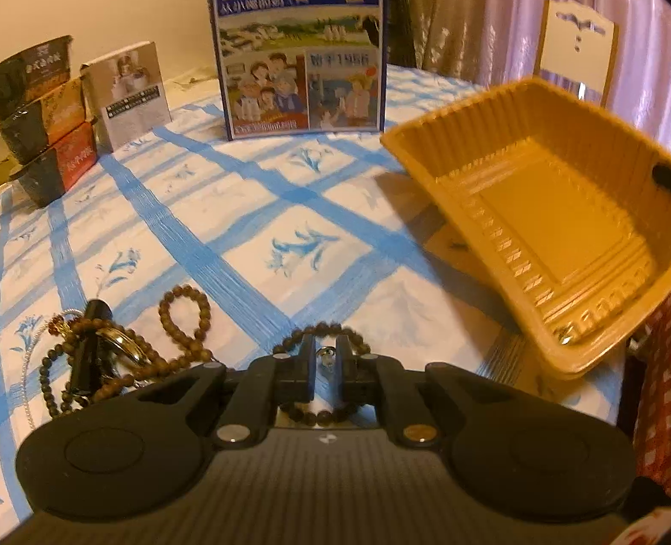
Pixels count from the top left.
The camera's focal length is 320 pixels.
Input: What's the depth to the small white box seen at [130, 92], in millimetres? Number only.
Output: 408
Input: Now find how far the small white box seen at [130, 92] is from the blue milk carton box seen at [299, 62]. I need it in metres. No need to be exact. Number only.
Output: 0.33
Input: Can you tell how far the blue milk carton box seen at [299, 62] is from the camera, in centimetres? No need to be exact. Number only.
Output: 34
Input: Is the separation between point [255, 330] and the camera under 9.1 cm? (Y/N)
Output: N
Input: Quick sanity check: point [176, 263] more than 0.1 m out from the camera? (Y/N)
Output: Y
